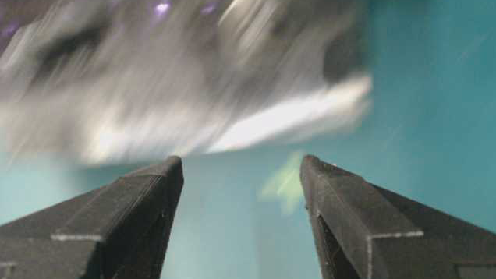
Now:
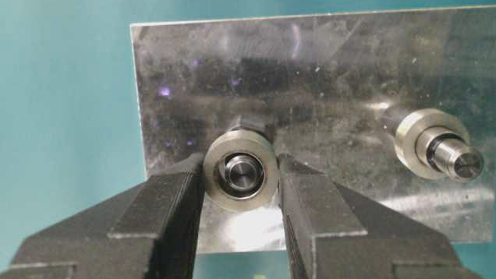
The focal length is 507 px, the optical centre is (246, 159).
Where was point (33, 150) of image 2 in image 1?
out of view
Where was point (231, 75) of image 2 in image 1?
out of view
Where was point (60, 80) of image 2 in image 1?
out of view
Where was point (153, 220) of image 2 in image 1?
on the gripper
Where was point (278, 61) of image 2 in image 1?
out of view
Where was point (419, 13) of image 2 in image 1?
out of view
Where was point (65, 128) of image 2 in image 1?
out of view
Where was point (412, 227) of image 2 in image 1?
on the gripper
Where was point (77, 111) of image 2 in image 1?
out of view
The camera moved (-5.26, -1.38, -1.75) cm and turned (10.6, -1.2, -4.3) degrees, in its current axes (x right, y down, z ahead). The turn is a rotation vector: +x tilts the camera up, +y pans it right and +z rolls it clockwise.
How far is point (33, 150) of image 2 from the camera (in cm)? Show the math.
Same point in image 1: out of view, so can't triangulate
Depth by eye ≈ 23.8 cm
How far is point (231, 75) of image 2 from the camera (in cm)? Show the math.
Same point in image 1: out of view, so can't triangulate
Depth by eye ≈ 20.4 cm
